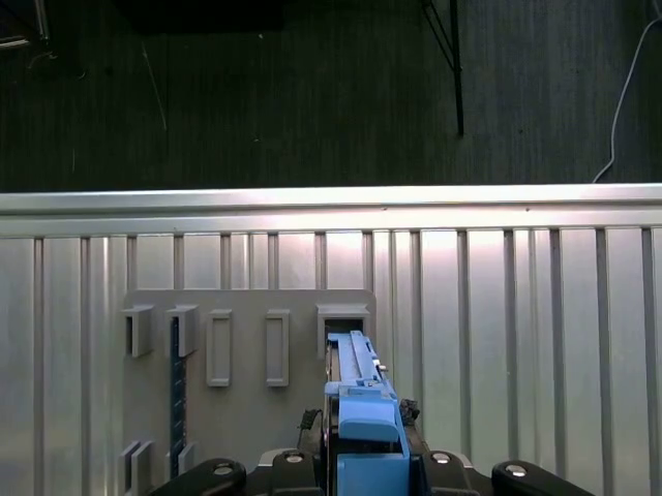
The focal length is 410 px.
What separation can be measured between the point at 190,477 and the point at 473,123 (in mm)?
1194

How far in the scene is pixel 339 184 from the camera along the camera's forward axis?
1.110 metres

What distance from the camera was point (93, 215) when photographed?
33.9 cm

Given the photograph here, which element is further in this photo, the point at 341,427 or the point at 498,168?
the point at 498,168

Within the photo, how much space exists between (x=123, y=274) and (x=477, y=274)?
0.294 metres

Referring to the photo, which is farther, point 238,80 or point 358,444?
point 238,80

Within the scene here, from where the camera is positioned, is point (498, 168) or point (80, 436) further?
point (498, 168)

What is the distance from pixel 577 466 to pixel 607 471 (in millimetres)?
27

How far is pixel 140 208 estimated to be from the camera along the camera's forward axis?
339 mm

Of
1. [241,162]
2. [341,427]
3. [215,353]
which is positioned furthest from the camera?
[241,162]

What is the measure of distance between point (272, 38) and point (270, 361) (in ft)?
3.478

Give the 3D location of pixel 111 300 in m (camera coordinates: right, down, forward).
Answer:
(-0.182, 0.039, 0.337)

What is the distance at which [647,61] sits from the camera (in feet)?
3.786

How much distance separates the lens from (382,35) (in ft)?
3.720

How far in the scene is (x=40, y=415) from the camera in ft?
1.098

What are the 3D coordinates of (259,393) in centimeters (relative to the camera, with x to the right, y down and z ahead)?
(-5.8, 11.3, 32.8)

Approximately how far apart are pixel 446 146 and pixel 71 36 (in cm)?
108.5

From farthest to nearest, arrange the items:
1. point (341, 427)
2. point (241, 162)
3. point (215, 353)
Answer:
point (241, 162)
point (215, 353)
point (341, 427)

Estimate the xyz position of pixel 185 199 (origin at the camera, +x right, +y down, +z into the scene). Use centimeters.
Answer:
(-12.1, -4.4, 34.0)

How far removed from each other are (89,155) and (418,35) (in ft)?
3.185

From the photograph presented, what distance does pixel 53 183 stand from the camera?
1.116 m

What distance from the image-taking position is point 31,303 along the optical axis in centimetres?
33.6

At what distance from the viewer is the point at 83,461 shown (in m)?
0.335
